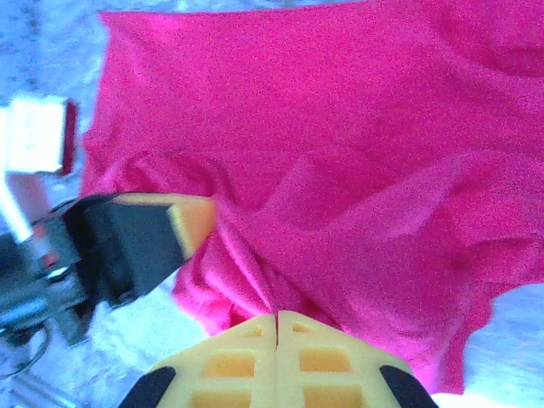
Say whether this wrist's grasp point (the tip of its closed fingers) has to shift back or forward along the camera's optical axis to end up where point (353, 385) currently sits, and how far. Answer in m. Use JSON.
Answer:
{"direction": "back", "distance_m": 0.035}

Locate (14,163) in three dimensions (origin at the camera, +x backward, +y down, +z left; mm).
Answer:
(-165, -20, 130)

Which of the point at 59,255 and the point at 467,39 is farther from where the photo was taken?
the point at 467,39

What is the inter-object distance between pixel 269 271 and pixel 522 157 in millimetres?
173

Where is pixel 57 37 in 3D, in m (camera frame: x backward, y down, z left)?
(-0.554, -0.281, 0.364)

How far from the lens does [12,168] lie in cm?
16.5

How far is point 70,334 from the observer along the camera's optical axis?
16.4 centimetres

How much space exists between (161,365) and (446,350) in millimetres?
219

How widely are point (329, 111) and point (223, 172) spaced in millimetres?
122

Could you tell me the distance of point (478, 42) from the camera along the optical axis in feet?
0.719

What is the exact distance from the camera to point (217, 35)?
36.3 cm

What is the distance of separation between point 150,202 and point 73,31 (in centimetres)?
49.8

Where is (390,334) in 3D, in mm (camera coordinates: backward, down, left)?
(-212, 84, -76)

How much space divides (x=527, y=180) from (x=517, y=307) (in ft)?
0.277

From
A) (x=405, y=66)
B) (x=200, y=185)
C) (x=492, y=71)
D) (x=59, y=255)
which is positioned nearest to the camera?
(x=59, y=255)

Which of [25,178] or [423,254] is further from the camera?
[423,254]

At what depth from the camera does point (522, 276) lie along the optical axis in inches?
8.07

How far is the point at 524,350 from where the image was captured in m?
0.214

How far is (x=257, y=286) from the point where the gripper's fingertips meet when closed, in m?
0.117

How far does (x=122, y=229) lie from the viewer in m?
0.187

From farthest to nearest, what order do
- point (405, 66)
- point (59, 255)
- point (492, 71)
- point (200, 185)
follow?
point (200, 185) → point (405, 66) → point (492, 71) → point (59, 255)

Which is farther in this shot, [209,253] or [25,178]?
[209,253]

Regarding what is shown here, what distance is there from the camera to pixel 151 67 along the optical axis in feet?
1.382

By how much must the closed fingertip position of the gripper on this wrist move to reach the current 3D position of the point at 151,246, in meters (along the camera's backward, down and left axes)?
(-0.102, -0.011, 0.073)

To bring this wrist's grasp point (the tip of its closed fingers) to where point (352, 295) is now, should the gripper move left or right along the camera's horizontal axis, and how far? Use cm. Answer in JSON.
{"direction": "right", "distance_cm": 5.0}

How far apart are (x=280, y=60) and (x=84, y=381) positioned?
518 millimetres

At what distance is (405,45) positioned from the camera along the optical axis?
0.810ft
